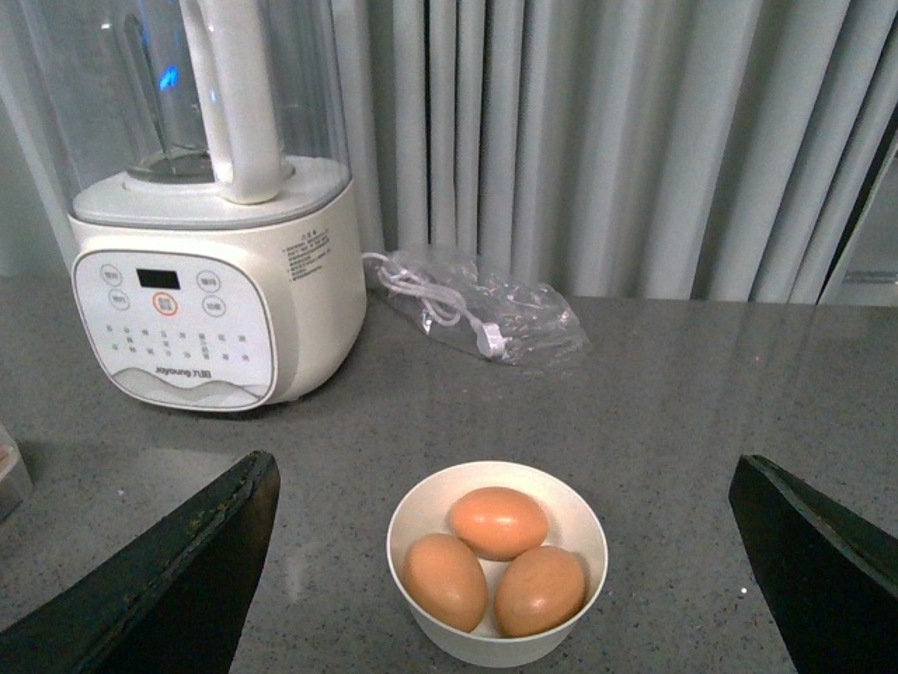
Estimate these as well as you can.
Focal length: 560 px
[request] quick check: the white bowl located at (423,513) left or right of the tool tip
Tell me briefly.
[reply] The white bowl? left.
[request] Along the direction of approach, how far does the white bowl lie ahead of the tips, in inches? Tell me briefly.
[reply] 6.4 in along the approach axis.
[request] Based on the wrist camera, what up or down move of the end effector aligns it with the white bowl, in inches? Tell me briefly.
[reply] I'd say 7.3 in down.
